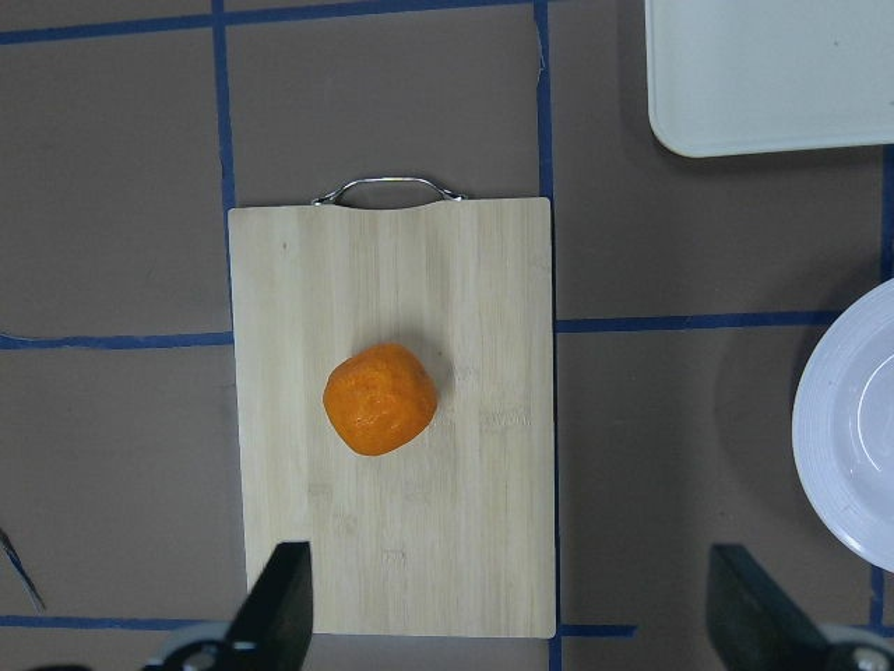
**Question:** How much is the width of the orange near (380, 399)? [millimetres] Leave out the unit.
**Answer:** 73

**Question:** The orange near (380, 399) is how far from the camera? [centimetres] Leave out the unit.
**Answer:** 42.3

